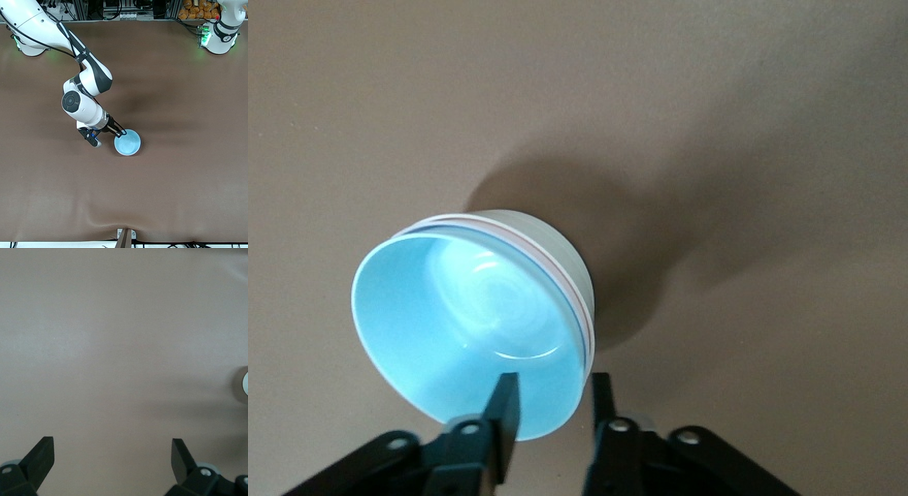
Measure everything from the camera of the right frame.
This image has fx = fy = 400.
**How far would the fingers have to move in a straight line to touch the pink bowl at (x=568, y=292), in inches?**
1.8 in

